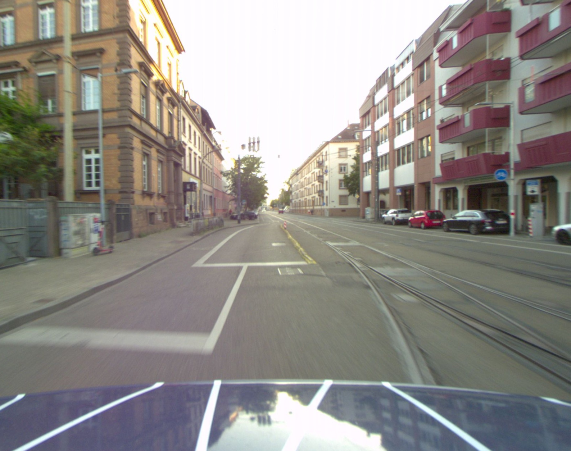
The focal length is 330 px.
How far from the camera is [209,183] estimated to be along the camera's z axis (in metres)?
44.9

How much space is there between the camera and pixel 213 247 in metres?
15.3

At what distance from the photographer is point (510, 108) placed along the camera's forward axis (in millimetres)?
22233

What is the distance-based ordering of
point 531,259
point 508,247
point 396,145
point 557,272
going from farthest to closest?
1. point 396,145
2. point 508,247
3. point 531,259
4. point 557,272

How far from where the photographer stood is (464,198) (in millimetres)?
27081

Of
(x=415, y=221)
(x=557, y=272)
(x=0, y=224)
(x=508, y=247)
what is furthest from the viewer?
(x=415, y=221)

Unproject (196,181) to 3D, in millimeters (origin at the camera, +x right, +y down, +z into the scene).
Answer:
(-9759, -4699, 33503)

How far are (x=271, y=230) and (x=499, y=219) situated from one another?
43.5 feet

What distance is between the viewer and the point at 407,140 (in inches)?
1421

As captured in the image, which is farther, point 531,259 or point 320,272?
point 531,259

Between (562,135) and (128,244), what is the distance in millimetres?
20011

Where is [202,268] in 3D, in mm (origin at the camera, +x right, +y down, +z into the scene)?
(-2642, 1320, 9791)

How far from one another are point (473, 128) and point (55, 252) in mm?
23958

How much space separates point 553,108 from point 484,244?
8574 mm

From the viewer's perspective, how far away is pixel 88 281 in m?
7.56

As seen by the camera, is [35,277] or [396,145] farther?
[396,145]

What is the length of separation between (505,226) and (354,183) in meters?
42.5

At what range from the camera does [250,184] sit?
50.8 metres

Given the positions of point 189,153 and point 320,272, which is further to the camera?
point 189,153

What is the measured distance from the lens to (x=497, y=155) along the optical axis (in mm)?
22163

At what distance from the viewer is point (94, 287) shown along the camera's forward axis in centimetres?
676

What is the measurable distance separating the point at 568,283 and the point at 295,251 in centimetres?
765

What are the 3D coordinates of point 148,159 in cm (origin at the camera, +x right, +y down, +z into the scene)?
(-869, -413, 1898)
